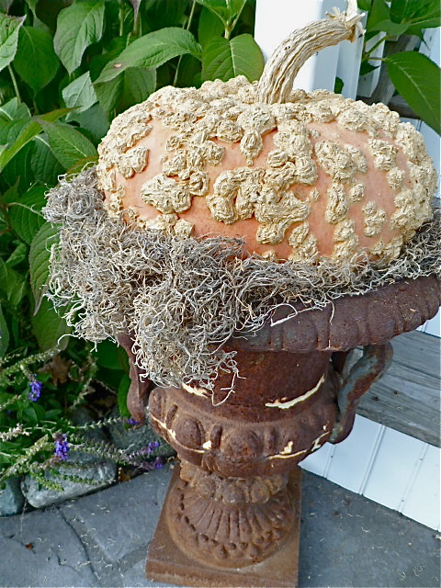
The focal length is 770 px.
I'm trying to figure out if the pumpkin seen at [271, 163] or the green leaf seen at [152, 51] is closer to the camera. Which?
The pumpkin
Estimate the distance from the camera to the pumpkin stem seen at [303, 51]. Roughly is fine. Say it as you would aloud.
Seventy-eight centimetres
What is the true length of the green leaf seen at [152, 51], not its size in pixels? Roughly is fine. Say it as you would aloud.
Thirteen centimetres
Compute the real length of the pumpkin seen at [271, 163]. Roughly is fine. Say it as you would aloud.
Thirty-two centimetres
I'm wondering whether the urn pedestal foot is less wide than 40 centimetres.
Yep
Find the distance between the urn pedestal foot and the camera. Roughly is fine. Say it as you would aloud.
Ninety-nine centimetres
